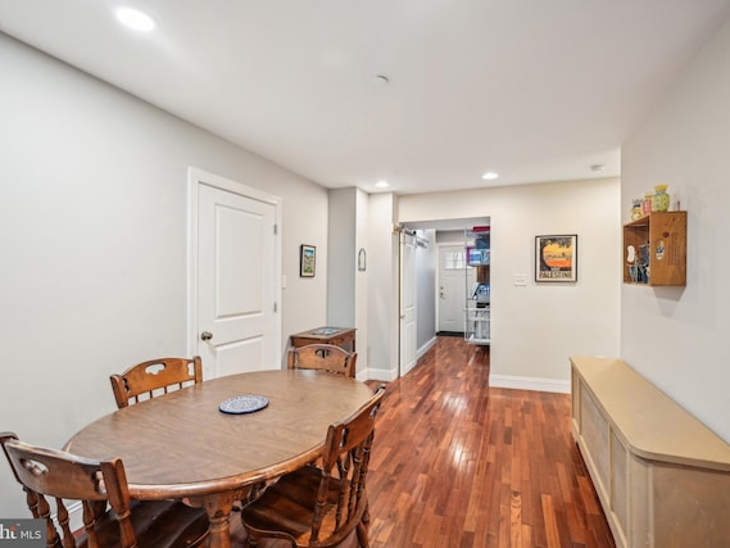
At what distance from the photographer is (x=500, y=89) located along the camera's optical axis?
2096 mm

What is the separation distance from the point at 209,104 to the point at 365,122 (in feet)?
3.32

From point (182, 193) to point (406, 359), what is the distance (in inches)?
140

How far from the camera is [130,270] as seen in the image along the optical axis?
2201 millimetres

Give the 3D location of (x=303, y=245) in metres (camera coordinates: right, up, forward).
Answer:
(-0.66, 0.31, 3.97)

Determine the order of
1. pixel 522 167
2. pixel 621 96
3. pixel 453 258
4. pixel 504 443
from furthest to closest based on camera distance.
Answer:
pixel 453 258 > pixel 522 167 > pixel 504 443 > pixel 621 96

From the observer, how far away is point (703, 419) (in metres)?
1.65

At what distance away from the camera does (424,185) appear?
14.3 ft

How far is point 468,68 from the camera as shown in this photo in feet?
6.22

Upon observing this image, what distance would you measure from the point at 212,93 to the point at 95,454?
1.93m

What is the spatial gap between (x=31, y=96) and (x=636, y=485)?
3.22m

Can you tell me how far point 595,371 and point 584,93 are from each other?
183 cm

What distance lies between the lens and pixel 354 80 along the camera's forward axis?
2018mm

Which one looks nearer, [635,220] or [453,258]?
[635,220]

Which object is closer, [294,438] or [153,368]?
[294,438]

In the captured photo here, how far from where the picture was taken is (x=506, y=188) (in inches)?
173

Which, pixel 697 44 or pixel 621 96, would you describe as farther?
pixel 621 96

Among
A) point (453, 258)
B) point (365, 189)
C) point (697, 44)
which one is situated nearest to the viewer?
point (697, 44)

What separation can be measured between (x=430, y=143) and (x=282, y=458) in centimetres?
254

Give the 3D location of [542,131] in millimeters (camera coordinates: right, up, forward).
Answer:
(1318, 1057, 2704)

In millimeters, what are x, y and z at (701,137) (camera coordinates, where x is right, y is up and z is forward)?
(1611, 651, 1735)

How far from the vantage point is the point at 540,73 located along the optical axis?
1.94 meters

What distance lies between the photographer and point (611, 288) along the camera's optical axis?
3.96m
